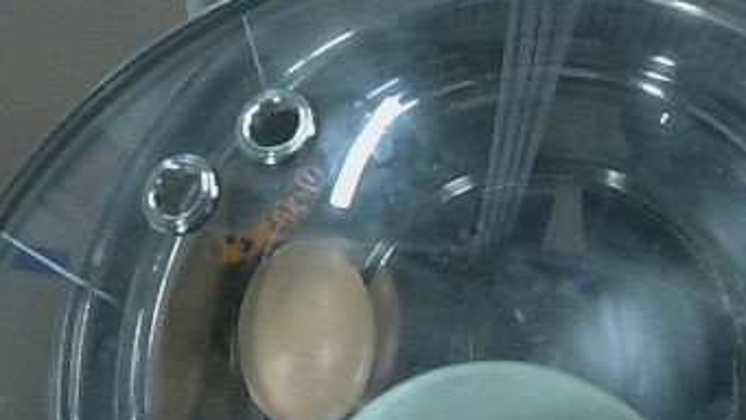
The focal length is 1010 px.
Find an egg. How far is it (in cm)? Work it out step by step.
Position in the image: (307, 337)
Opposite edges: (239, 336), (375, 336)
Size in the image = 375 − 239 = 136 px
True size ≈ 4.2 cm
Depth = focal length × true size / size in the image = 1010 × 4.2 / 136 = 31.2 cm
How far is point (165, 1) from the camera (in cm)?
39.4
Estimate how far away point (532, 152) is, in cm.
28.8
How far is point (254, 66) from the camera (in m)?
0.246
